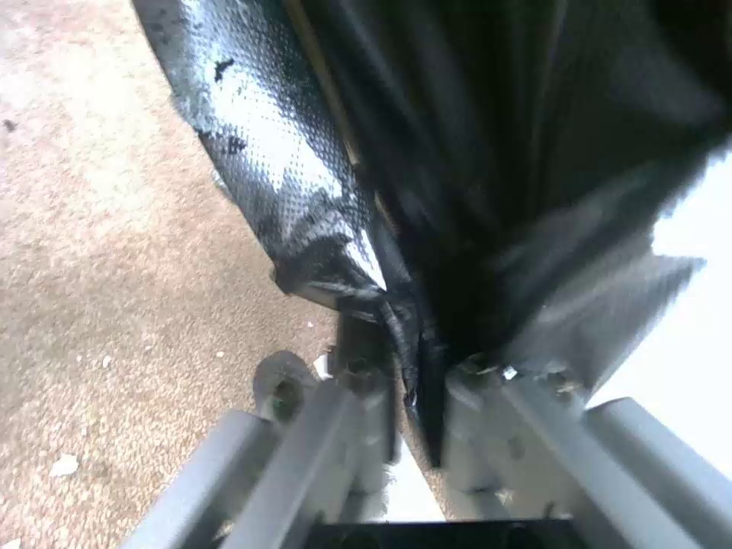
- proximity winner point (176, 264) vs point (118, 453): Point (118, 453).
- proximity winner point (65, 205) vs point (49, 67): Point (65, 205).
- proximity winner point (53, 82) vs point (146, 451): Point (146, 451).
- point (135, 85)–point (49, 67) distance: 7.9 cm.
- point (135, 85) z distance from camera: 44.4 cm.
